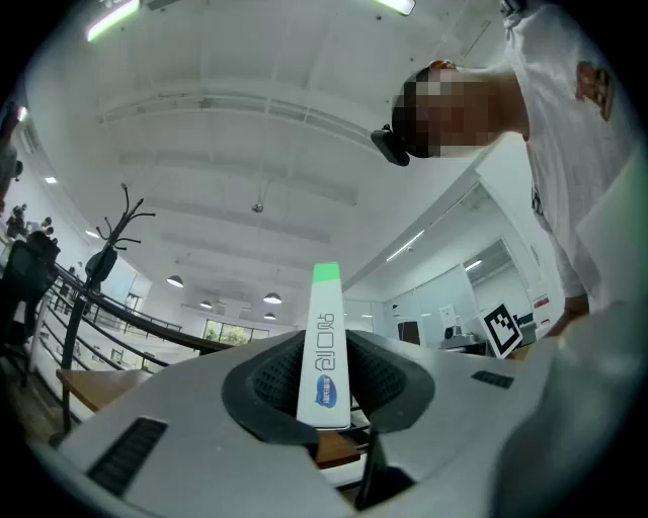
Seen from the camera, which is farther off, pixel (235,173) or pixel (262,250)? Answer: pixel (262,250)
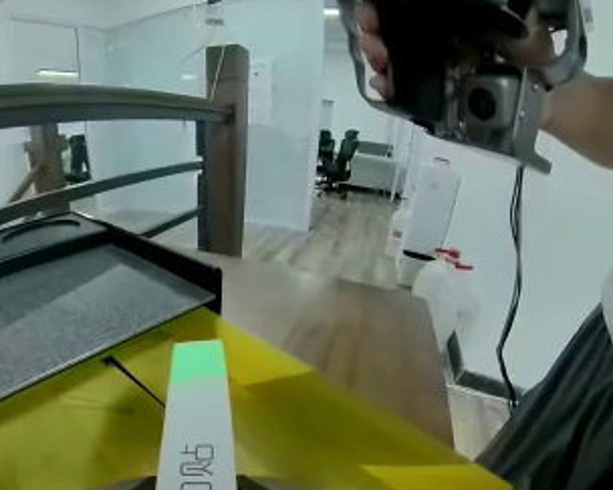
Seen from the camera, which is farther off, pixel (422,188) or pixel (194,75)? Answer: pixel (194,75)
